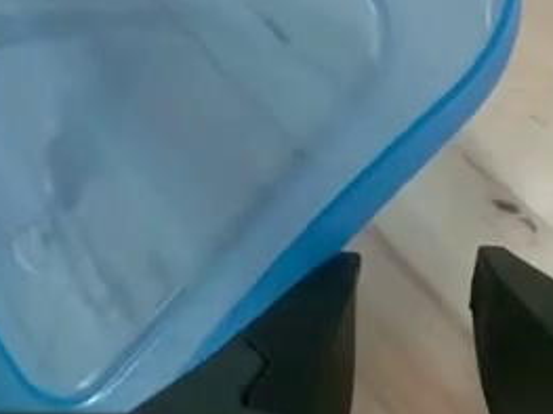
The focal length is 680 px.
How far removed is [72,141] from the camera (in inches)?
6.79

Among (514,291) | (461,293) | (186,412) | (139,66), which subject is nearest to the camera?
(186,412)

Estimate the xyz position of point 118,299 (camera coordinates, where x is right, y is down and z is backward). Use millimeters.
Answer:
(-35, 20, -158)

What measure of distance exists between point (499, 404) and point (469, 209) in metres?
0.07

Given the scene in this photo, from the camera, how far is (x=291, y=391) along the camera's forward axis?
6.3 centimetres

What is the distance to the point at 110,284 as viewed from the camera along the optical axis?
16.0cm

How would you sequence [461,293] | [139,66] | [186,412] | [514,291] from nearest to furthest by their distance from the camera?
[186,412]
[514,291]
[461,293]
[139,66]

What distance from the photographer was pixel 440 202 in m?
0.15

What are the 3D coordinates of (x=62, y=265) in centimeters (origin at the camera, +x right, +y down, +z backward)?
(-4.9, 1.3, -16.6)

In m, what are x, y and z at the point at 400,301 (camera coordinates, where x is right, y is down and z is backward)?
(0.028, 0.021, -0.150)

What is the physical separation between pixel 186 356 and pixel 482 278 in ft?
0.23

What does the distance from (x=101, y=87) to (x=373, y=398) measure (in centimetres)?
9.9

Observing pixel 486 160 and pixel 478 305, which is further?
pixel 486 160

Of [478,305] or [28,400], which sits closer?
[478,305]

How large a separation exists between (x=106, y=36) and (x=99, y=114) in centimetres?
2.1

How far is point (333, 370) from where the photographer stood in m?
0.08

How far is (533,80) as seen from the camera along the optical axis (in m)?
0.15

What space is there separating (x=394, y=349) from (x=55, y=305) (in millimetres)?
78

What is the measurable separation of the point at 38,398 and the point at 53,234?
3.7 centimetres

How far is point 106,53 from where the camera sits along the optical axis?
0.17m

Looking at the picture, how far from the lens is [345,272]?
94 millimetres

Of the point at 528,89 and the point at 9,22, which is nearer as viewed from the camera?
the point at 528,89

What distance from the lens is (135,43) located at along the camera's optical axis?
0.17 m
